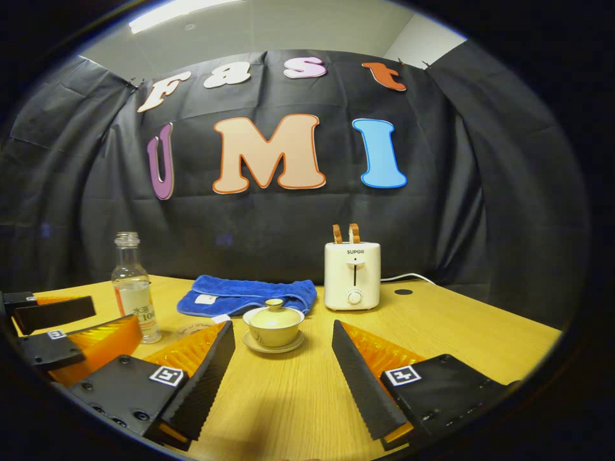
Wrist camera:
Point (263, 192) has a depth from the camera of 64.2 centimeters.
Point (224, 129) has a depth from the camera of 61.7 centimeters.
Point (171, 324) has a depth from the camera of 30.2 centimeters.
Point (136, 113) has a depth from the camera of 65.2 centimeters.
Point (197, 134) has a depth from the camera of 63.7 centimeters.
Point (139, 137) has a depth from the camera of 65.6 centimeters.
